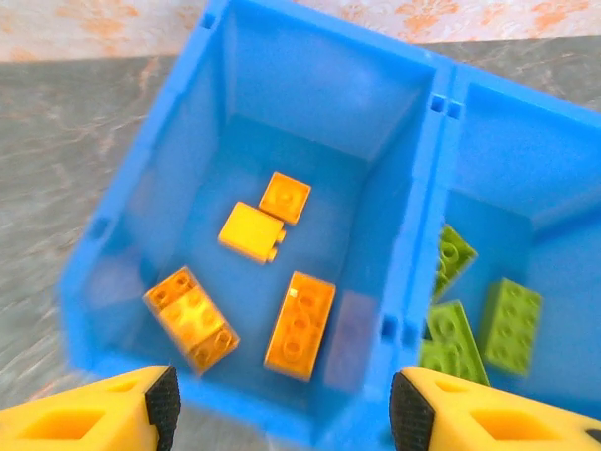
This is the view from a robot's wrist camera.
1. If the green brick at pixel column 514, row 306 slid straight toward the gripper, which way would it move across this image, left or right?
left
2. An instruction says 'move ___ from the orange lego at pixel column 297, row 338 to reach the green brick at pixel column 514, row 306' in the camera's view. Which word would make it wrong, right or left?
left
